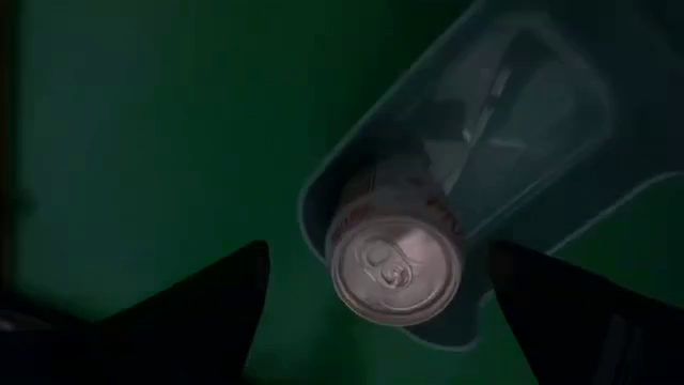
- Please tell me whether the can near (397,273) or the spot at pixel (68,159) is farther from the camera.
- the spot at pixel (68,159)
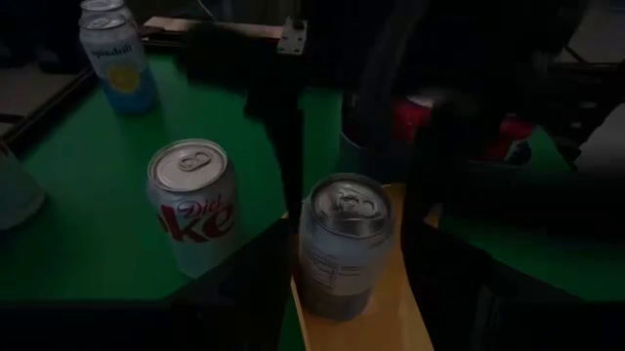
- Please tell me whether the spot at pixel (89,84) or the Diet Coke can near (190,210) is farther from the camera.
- the spot at pixel (89,84)
